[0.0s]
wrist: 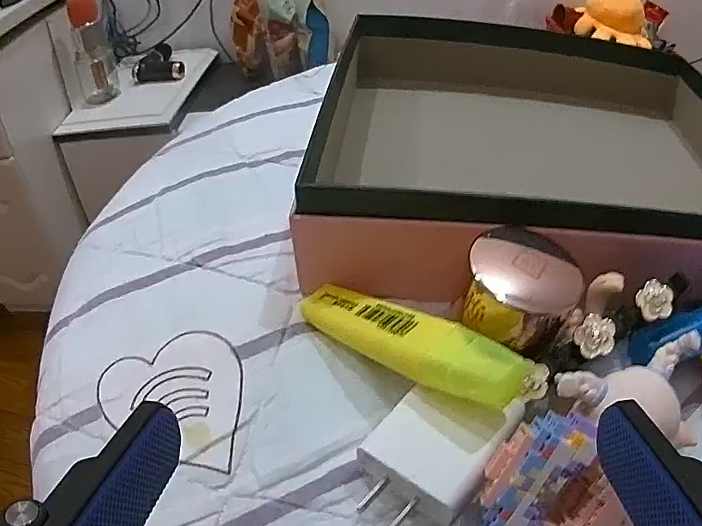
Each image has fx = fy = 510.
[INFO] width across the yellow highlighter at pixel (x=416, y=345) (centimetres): 2.5
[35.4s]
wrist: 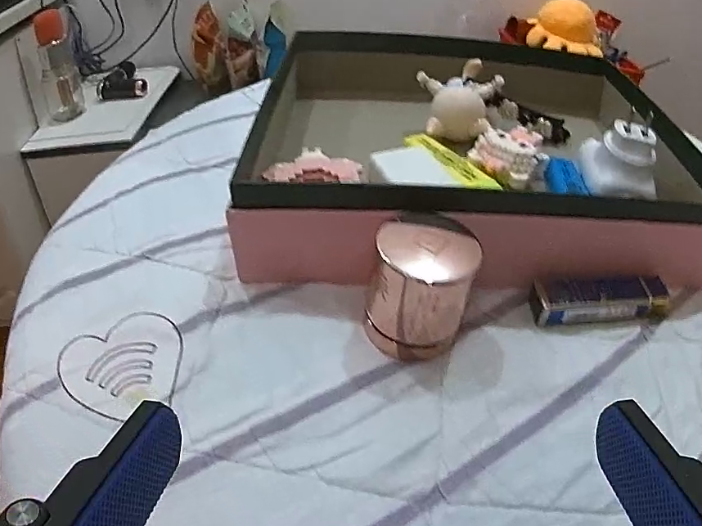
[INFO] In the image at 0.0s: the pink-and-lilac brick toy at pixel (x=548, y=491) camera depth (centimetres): 13.8
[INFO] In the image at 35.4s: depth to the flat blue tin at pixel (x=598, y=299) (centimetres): 24.2
